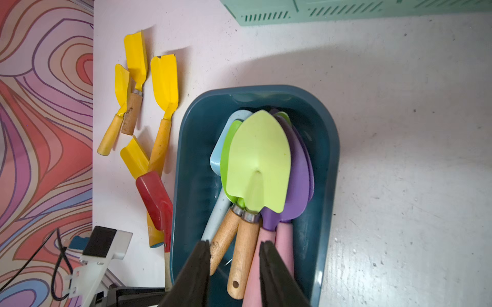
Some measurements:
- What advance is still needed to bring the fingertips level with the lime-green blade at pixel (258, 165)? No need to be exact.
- 10 centimetres
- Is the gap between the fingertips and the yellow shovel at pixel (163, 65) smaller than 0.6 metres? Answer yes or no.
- yes
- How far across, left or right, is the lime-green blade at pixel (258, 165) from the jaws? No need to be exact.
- 2 centimetres to the right
